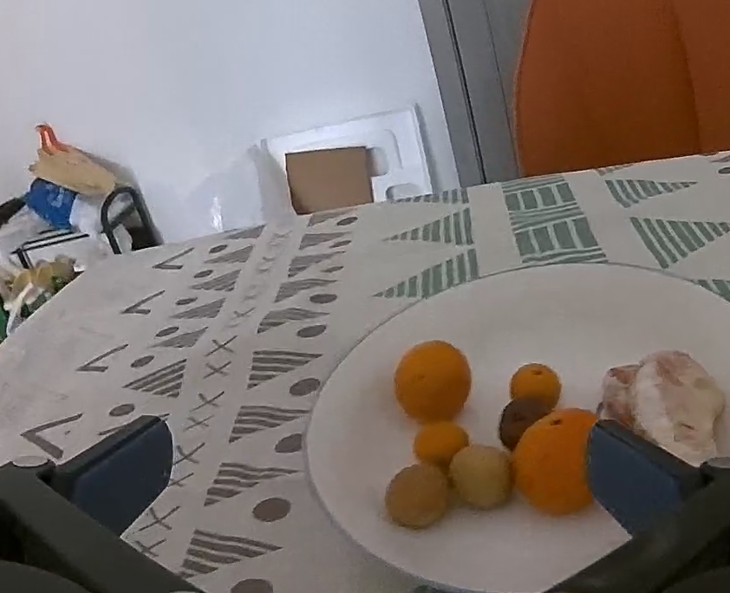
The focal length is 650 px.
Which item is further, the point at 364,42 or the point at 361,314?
the point at 364,42

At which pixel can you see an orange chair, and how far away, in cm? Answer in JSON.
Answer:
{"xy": [695, 59], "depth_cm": 70.4}

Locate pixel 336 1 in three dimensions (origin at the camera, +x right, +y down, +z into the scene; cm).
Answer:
(-7.8, -79.2, 161.6)

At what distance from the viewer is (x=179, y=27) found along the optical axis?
5.619 feet

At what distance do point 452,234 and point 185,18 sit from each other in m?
1.534

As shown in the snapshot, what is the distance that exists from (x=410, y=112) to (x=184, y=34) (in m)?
0.700

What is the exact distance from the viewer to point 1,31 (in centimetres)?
177.4

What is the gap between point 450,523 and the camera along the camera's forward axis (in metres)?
0.251

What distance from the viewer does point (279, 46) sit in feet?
5.597

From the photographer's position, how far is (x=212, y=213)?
1800 millimetres

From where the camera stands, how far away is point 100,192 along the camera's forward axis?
6.096 feet

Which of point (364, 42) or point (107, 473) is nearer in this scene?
point (107, 473)

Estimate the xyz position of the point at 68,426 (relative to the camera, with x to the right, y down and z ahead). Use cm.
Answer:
(-19.6, 8.7, 39.1)

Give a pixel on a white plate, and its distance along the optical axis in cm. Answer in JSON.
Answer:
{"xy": [687, 319], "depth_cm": 28.4}

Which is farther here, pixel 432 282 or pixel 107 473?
pixel 432 282

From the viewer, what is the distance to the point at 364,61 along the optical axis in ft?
5.553

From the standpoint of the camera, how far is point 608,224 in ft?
1.459

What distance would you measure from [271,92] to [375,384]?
5.292 ft

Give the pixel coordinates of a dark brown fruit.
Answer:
(522, 421)

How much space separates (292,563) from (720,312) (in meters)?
0.225
